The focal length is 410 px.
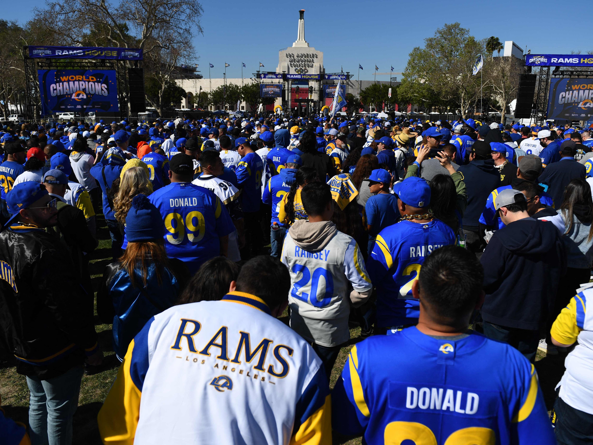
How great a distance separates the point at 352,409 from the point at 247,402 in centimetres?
46

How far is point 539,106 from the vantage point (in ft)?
116

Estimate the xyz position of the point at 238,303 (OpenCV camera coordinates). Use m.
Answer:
(-0.24, 0.34, 1.72)

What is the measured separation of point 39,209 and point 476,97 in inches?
2139

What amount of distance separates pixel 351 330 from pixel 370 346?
3703 mm

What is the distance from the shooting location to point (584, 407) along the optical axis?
7.97ft

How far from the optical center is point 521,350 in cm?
343

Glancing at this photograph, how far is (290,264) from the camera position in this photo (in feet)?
10.6

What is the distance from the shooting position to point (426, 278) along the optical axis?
5.65 ft

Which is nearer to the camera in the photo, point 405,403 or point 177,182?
point 405,403

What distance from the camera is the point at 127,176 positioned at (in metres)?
4.49

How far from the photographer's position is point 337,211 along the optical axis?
4493 millimetres

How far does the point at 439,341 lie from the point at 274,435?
2.35 ft

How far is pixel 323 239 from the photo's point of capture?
3.10m

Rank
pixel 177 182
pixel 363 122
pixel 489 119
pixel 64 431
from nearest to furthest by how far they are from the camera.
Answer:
pixel 64 431 → pixel 177 182 → pixel 363 122 → pixel 489 119

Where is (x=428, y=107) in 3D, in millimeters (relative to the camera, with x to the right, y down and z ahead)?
(21997, -19057, 69139)

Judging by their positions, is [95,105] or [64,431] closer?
[64,431]

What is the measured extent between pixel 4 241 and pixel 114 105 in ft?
83.8

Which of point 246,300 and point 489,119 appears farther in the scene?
point 489,119

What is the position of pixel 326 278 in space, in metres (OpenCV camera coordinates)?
(0.22, 0.42, 3.10)

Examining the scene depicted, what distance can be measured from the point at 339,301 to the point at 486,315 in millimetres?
1278

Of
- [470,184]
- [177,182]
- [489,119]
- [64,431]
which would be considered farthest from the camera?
[489,119]

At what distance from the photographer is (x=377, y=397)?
64.9 inches
